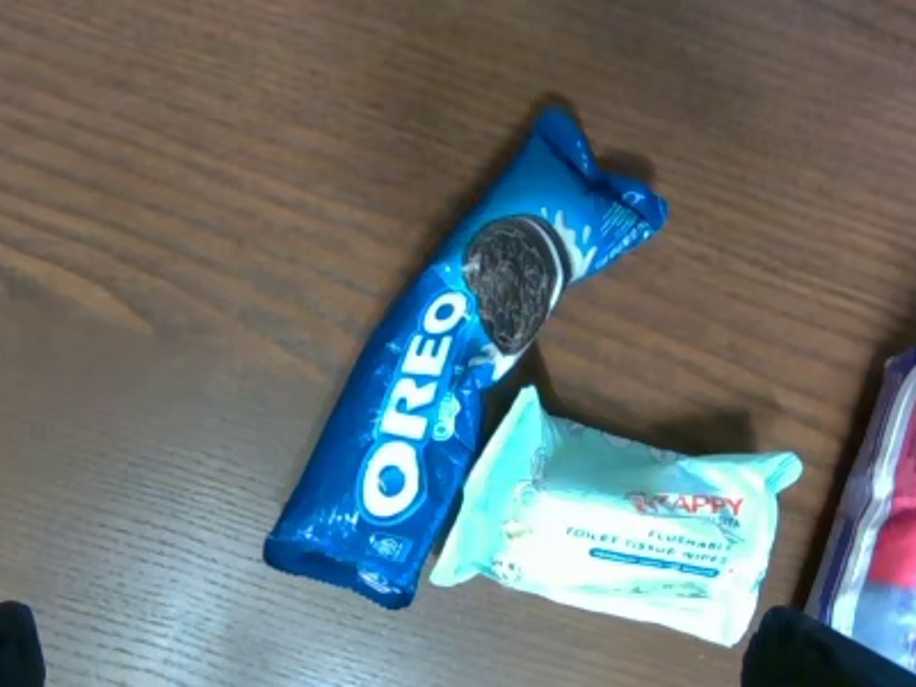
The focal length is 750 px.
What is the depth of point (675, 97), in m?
0.289
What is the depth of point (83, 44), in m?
0.284
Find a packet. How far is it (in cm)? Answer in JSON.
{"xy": [608, 523], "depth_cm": 26.1}
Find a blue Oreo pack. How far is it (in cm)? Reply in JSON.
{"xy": [563, 215], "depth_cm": 26.2}
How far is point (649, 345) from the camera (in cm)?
29.4
